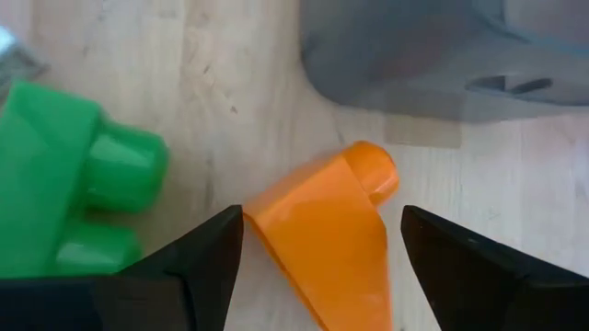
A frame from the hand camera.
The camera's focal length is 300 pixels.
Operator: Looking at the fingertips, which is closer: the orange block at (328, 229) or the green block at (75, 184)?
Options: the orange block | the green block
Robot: the orange block
